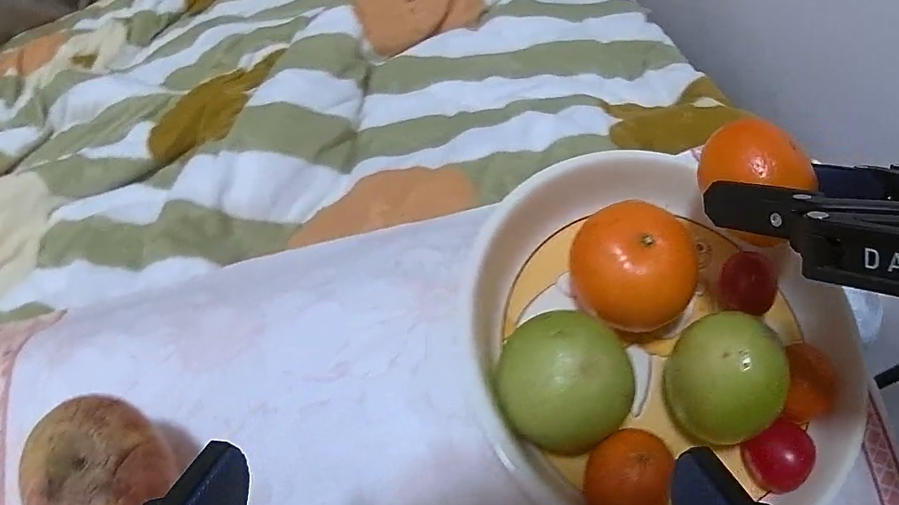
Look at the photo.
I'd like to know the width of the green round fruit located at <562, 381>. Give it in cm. A gripper closing on the green round fruit located at <562, 381> needs an opening of about 4.8 centimetres.
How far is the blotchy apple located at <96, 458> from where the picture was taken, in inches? Along the camera's viewing axis, the blotchy apple located at <96, 458> is 5.3 inches out.
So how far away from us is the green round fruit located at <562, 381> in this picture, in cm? The green round fruit located at <562, 381> is at a depth of 16.4 centimetres.
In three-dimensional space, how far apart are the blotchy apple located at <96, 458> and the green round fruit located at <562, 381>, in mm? The blotchy apple located at <96, 458> and the green round fruit located at <562, 381> sit about 166 millimetres from each other.
